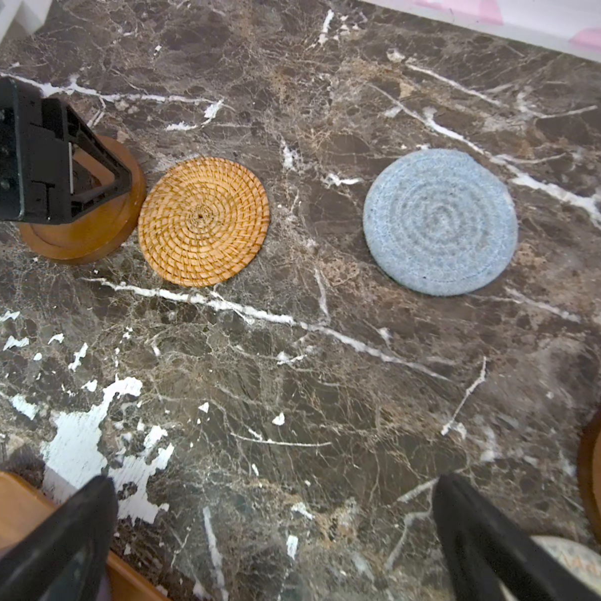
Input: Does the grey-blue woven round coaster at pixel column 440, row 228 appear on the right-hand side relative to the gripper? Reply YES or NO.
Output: YES
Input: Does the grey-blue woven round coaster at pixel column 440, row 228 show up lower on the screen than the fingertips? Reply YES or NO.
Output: NO
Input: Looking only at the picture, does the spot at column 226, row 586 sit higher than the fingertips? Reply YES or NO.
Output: NO
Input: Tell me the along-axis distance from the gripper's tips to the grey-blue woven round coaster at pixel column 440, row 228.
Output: approximately 6.8 inches
